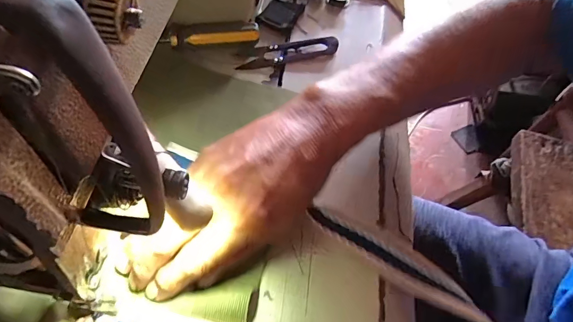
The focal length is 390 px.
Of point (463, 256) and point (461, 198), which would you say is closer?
point (463, 256)

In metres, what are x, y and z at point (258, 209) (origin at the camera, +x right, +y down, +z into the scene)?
(-0.016, 0.027, 0.225)

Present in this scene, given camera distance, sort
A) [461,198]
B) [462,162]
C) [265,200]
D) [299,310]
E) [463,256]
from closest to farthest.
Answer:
[265,200], [299,310], [463,256], [461,198], [462,162]

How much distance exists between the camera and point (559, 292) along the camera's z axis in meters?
0.426

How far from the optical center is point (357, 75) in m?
0.280

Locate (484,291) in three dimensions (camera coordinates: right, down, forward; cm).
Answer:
(20.6, 13.6, 42.9)

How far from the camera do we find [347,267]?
280mm

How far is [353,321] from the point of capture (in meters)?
0.262

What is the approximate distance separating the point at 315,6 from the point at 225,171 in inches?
10.56

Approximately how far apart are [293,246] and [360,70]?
13.4 centimetres

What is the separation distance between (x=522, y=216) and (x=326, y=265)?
51.7cm

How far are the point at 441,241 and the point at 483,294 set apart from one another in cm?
6.6

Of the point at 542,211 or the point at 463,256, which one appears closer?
the point at 463,256

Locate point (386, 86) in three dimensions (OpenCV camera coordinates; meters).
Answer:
(0.068, -0.051, 0.275)

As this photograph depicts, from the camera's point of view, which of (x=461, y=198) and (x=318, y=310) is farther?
(x=461, y=198)

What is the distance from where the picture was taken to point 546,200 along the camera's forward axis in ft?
2.224

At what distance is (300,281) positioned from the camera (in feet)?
0.893

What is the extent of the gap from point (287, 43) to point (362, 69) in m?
0.125

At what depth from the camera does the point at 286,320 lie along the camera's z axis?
10.16 inches

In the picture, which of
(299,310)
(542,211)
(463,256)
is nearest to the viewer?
(299,310)

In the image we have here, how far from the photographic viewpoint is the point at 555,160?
72.8 centimetres

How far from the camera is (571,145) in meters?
0.743

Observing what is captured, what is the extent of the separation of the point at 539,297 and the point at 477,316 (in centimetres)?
20.6
